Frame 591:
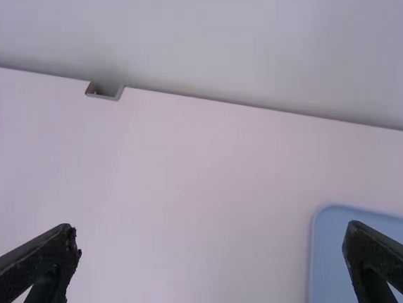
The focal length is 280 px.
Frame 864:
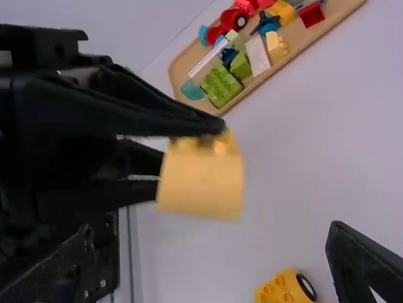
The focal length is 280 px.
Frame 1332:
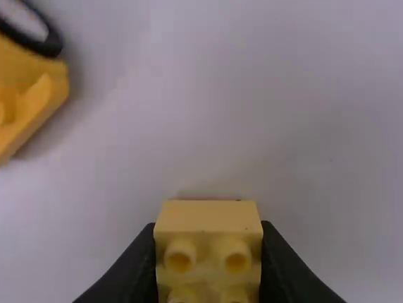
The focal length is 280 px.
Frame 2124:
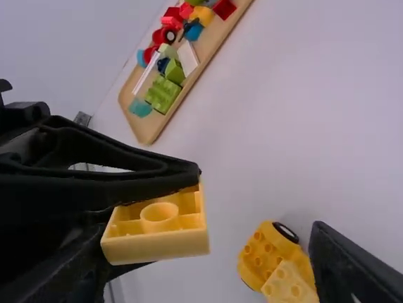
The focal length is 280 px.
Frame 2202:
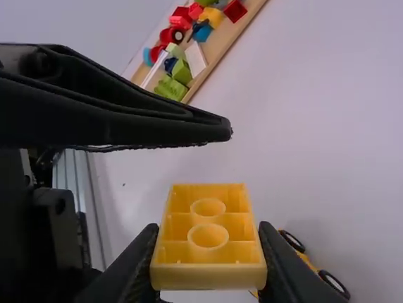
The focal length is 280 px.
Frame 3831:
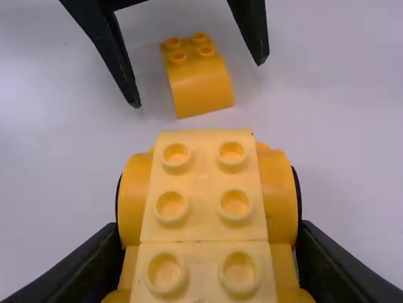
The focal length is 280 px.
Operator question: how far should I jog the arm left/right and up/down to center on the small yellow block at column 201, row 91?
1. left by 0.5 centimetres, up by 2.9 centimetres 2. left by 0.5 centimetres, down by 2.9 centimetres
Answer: 1
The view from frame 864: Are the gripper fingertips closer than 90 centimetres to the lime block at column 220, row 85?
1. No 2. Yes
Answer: 2
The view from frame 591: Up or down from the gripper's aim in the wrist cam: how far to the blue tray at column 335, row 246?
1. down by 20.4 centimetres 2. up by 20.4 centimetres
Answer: 1
